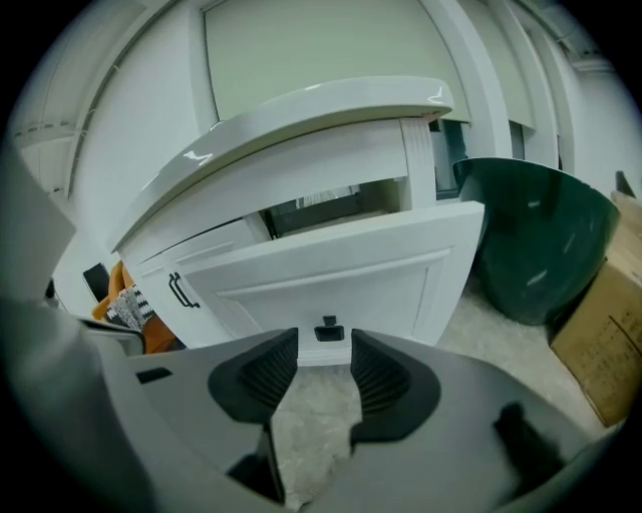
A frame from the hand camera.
the small dark square knob near [329, 329] camera depth (inches):
6.0
nearest to cam (point [231, 352]|point [244, 251]):
point [231, 352]
point [327, 330] depth value (inches):
6.0
extra depth of point [341, 393] over point [204, 257] (inches):
7.0
point [227, 271] distance to camera (inches):
4.7
range to point [215, 158] (inches):
6.6
